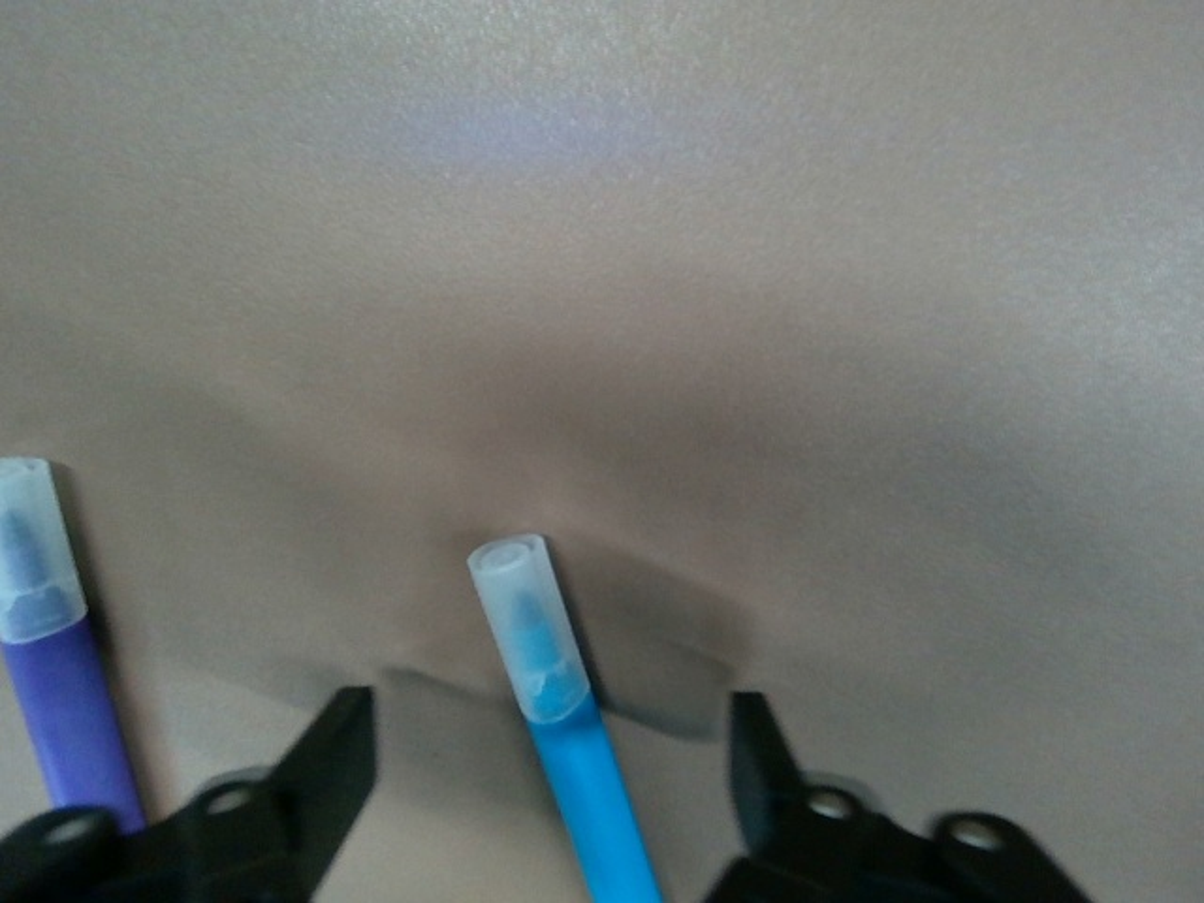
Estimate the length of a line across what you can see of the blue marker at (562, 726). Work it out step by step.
Actual size ≈ 1.4 cm
Opposite edges: (532, 736), (598, 715)
Apparent size = √((598 - 532)² + (736 - 715)²) = 69 px
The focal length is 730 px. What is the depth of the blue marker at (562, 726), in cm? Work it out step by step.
Distance = focal length × actual size / apparent size = 730 × 1.4 / 69 = 14.8 cm
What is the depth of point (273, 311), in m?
0.133
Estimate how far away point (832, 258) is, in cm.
12.4
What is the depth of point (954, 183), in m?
0.118
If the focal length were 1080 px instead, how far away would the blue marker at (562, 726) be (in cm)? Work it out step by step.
Distance = focal length × actual size / apparent size = 1080 × 1.4 / 69 = 21.9 cm
